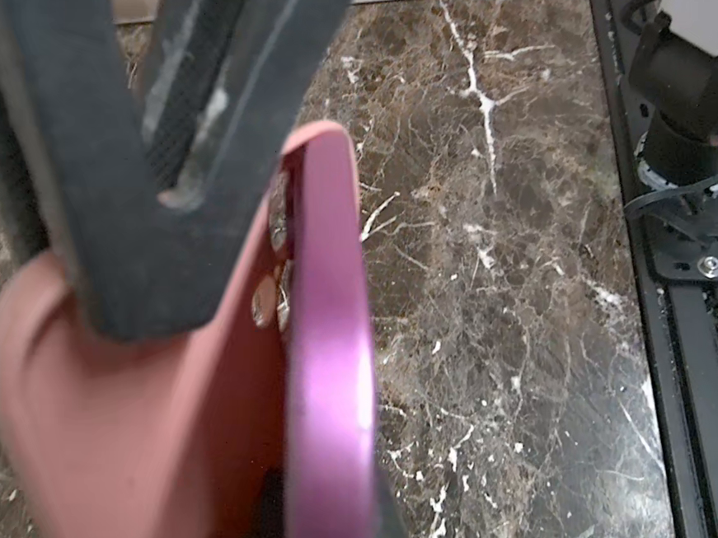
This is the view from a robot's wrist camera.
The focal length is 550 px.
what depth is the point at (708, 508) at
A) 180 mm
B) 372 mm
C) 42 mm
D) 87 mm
B)
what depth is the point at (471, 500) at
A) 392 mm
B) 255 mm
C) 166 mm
A)
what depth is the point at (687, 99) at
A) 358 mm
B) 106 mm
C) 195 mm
A)
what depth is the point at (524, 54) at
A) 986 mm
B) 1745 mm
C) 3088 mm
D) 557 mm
D)
